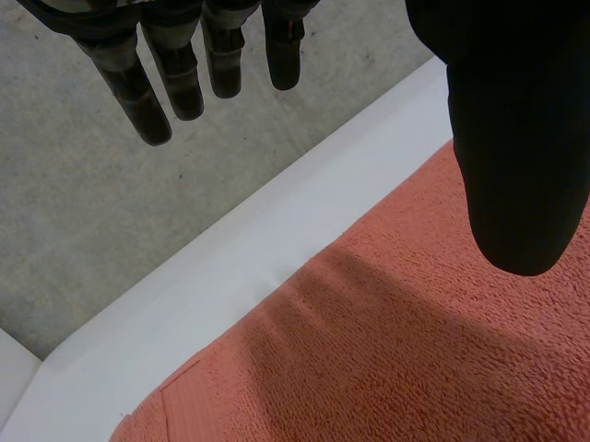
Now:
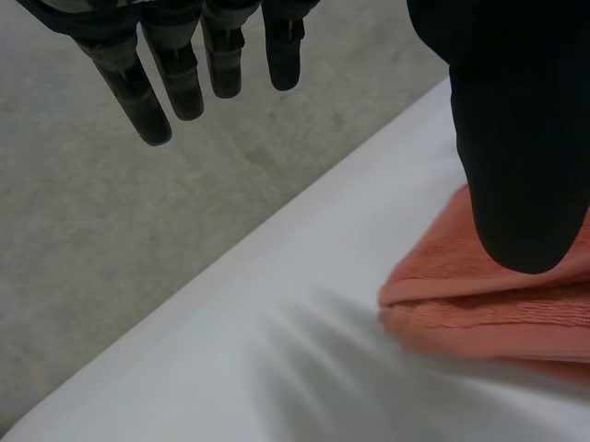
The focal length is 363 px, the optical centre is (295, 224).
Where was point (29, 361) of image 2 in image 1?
[66, 290]
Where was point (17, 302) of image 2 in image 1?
[53, 233]
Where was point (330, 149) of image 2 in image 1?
[360, 91]
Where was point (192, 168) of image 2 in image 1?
[220, 105]
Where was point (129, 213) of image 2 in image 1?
[158, 149]
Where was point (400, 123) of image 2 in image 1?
[436, 64]
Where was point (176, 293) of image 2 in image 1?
[204, 231]
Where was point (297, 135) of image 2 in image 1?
[327, 75]
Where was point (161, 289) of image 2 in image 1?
[190, 227]
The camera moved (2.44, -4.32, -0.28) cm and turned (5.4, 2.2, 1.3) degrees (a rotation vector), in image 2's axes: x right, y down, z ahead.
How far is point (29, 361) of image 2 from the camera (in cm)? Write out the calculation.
Same point in image 1: (66, 290)
Lens distortion: small
Without the rotation = (66, 290) rotated by (-5.4, -2.2, -1.3) degrees = (42, 334)
Disparity in y = 334 - 361 = -27 px
Pixels from centre = 334 - 224 = 110 px
Depth = (focal length × move down - pixels from centre × move ahead) / disparity = (363 × (-4.32) - 110 × (-0.28)) / (-27) = (-1568.16 - (-30.8)) / (-27) = -1537.36 / (-27) = 56.9 cm
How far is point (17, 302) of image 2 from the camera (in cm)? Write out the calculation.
Same point in image 1: (53, 233)
Lens distortion: small
Without the rotation = (53, 233) rotated by (-5.4, -2.2, -1.3) degrees = (31, 274)
Disparity in y = 274 - 302 = -28 px
Pixels from centre = 274 - 224 = 50 px
Depth = (focal length × move down - pixels from centre × move ahead) / disparity = (363 × (-4.32) - 50 × (-0.28)) / (-28) = (-1568.16 - (-14)) / (-28) = -1554.16 / (-28) = 55.5 cm
